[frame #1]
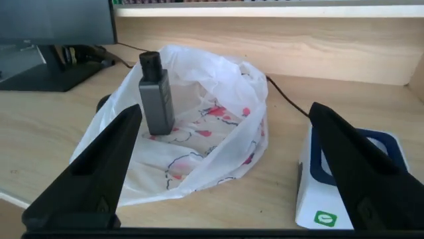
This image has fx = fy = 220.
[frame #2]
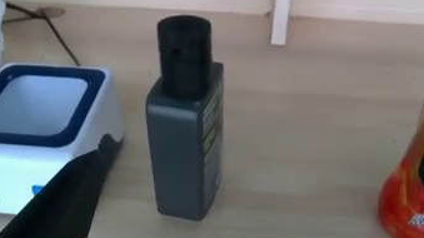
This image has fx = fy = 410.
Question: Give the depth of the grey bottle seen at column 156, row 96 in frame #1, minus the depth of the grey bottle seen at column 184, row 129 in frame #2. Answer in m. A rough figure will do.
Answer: 0.08 m.

